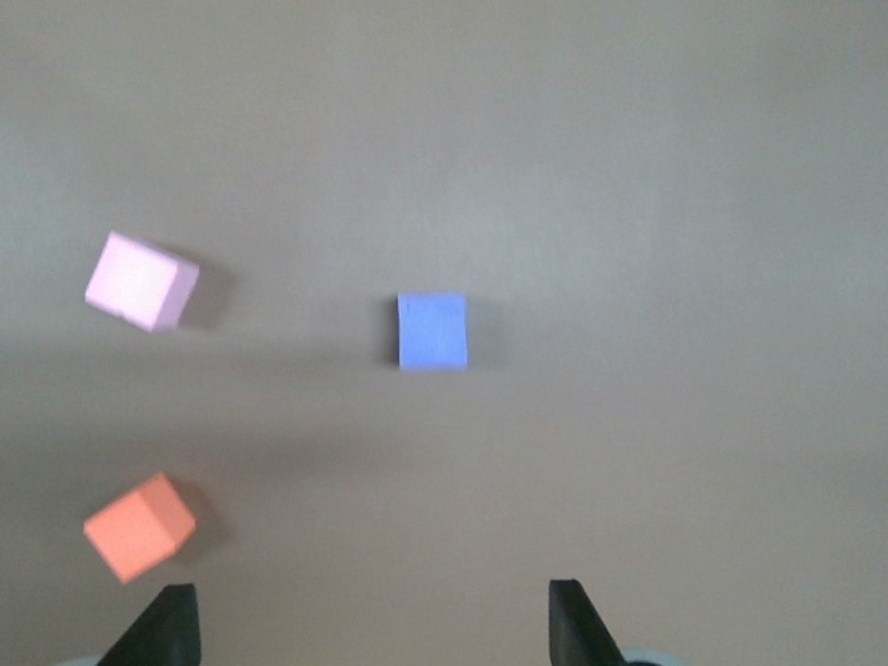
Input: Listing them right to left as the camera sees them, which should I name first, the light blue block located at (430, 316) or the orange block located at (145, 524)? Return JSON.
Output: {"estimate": "the light blue block"}
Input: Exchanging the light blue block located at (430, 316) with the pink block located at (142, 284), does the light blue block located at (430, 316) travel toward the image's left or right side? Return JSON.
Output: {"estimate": "left"}
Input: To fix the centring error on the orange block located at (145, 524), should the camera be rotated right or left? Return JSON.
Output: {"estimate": "left"}
